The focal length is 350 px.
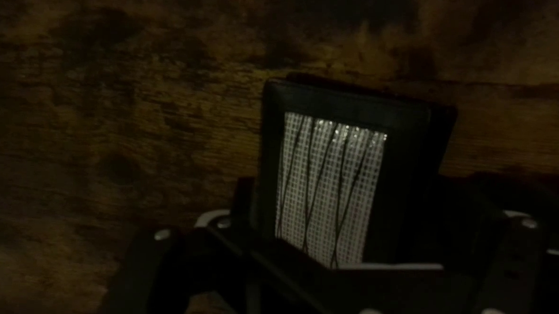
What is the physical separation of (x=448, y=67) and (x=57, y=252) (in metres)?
0.327

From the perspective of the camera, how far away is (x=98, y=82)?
225 mm

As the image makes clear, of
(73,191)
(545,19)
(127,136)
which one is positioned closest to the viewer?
(545,19)

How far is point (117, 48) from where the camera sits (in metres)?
0.213

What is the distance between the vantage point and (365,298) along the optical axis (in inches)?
2.97

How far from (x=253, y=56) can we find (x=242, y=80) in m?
0.015

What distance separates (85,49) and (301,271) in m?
0.204

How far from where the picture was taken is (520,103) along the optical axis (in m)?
0.178

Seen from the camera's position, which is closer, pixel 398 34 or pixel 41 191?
pixel 398 34

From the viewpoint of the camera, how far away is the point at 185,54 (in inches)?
8.08

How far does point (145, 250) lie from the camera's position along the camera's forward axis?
10.1cm

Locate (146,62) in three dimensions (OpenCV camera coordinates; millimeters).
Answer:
(-81, -57, 213)

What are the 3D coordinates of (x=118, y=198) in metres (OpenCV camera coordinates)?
(-0.119, 0.031, 0.260)

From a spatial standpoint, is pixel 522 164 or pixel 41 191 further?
pixel 41 191

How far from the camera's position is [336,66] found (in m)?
0.190

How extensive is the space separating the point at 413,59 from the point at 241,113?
3.98 inches

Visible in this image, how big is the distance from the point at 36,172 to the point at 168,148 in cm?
11.6

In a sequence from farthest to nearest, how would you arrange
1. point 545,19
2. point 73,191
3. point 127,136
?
point 73,191, point 127,136, point 545,19

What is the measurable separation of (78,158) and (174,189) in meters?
0.074

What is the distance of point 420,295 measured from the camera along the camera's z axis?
0.276ft

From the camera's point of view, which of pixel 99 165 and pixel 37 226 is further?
pixel 37 226

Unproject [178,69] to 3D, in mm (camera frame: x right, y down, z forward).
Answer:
(-60, -52, 210)

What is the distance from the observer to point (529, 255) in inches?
3.57
